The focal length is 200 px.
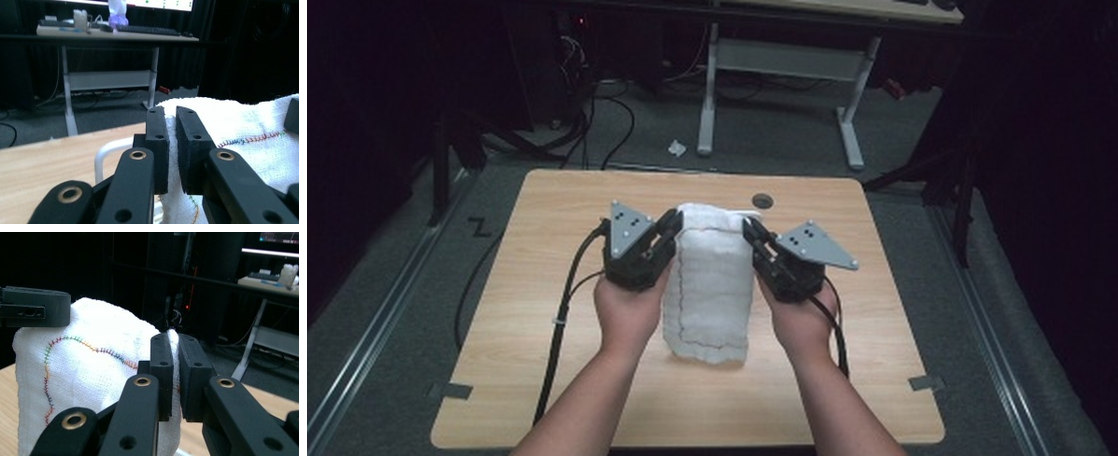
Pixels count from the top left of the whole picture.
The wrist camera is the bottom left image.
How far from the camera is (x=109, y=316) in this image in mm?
152

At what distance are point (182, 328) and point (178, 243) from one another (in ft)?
2.593

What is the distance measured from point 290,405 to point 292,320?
5.085ft

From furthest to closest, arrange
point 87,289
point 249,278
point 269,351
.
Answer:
point 269,351 → point 87,289 → point 249,278

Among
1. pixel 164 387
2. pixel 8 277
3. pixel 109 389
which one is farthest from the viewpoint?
pixel 8 277

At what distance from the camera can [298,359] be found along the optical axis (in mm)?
1758

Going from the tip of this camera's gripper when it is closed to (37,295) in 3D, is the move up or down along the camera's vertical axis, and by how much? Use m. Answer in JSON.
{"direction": "up", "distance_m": 0.039}

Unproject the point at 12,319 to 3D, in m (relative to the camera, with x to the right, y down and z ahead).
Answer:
(-0.088, -0.016, 0.132)

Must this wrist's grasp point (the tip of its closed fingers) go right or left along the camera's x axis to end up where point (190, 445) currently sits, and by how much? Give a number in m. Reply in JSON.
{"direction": "right", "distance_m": 0.056}

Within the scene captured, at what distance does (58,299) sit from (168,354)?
0.098 metres

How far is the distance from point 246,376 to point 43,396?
1.670 meters

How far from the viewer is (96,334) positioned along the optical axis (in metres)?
0.144

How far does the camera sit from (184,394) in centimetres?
8.2

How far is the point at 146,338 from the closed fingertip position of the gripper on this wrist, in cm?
2.5

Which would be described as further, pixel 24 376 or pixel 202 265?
pixel 202 265

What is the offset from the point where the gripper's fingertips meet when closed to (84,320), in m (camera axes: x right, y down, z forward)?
(-0.060, -0.024, 0.038)

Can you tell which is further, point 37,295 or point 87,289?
point 87,289

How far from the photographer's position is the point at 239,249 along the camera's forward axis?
130.8 cm

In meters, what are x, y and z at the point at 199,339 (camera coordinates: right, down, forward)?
(0.516, -0.043, 2.079)

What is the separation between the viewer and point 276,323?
5.431 feet

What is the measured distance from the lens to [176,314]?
1.986 metres

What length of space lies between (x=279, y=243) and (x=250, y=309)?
2.172 feet

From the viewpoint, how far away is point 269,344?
1.509 meters

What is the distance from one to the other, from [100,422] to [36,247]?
1.285 metres

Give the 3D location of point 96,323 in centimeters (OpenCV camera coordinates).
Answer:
(-3.8, -1.5, 15.0)

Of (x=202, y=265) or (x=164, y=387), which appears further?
(x=202, y=265)

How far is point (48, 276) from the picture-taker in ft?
3.854
